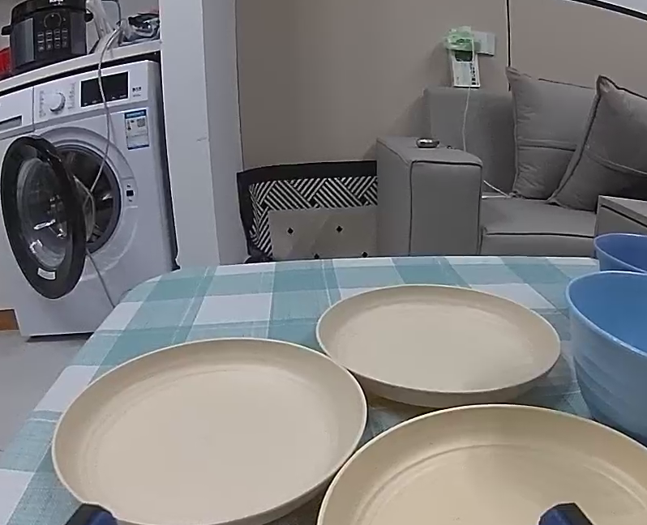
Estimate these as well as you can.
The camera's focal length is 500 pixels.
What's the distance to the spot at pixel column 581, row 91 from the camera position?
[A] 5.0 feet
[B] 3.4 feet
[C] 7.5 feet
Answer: A
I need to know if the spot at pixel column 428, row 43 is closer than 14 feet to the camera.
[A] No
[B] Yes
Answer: B
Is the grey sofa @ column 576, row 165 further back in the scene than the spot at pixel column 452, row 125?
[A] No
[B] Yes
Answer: A
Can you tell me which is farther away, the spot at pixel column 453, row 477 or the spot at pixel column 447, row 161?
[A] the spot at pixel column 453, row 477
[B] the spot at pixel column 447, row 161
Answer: B
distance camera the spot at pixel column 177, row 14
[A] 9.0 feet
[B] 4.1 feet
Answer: B
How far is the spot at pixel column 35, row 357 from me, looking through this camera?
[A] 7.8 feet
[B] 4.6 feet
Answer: B
